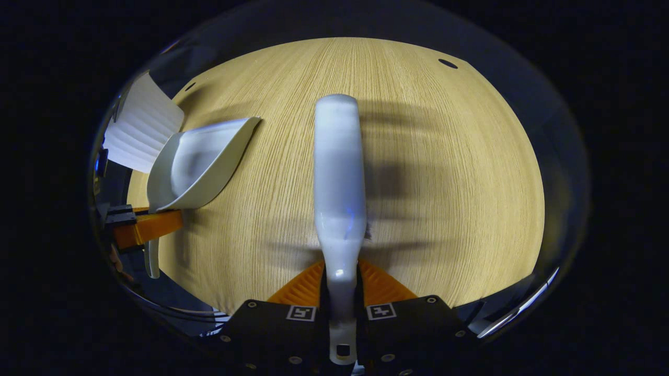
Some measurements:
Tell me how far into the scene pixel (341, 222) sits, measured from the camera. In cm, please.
I'd estimate 9.5 cm.
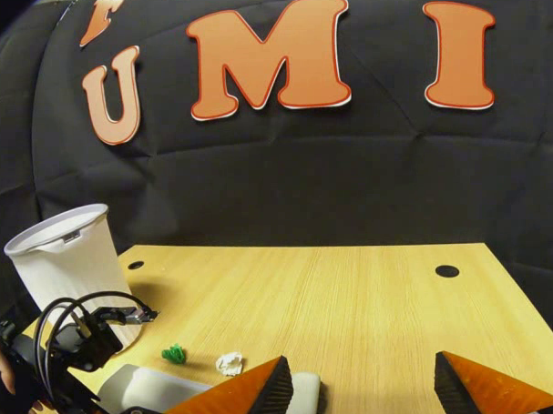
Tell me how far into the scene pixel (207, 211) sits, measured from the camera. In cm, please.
I'd estimate 77.4 cm.
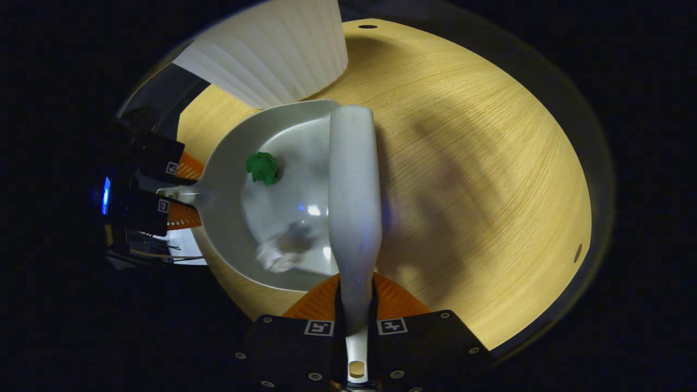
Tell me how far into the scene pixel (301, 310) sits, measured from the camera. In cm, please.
I'd estimate 8.4 cm.
